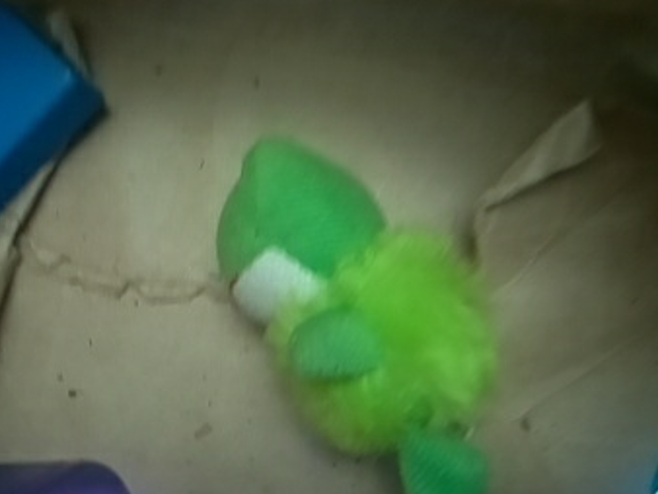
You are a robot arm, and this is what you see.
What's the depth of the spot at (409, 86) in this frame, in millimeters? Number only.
149
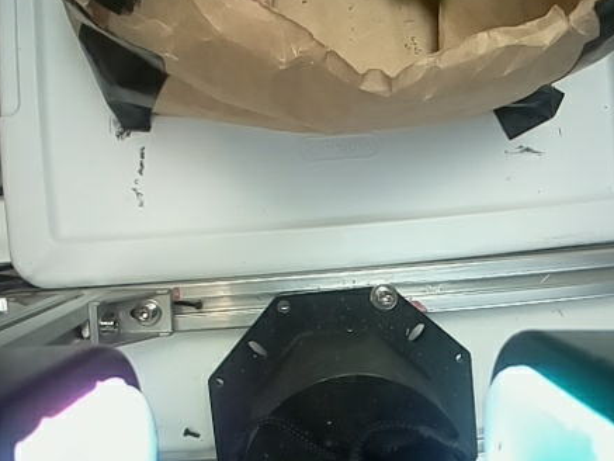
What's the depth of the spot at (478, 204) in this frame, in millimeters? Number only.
300
